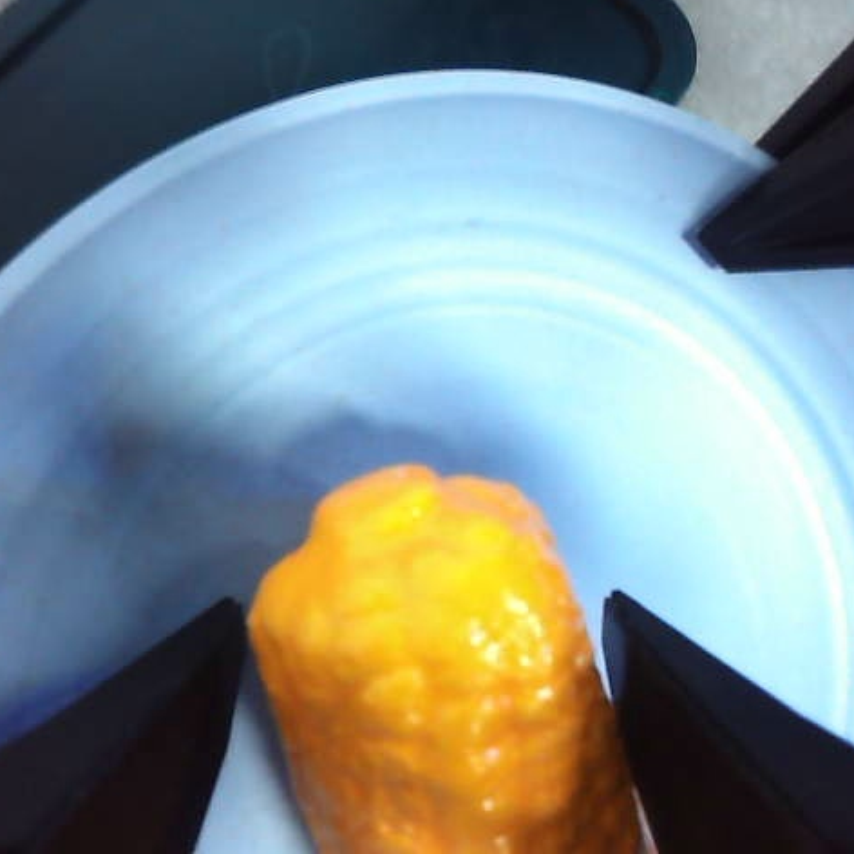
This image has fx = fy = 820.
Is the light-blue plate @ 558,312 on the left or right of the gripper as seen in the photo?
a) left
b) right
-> b
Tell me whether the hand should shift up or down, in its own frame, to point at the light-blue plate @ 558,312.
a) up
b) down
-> a
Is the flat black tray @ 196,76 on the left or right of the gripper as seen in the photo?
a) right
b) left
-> b
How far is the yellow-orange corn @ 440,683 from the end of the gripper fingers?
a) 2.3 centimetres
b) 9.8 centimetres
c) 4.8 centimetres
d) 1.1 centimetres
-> a
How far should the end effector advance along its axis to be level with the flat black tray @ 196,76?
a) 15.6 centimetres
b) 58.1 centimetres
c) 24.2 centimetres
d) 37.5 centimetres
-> a
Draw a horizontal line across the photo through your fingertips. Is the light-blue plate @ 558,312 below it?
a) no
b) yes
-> a
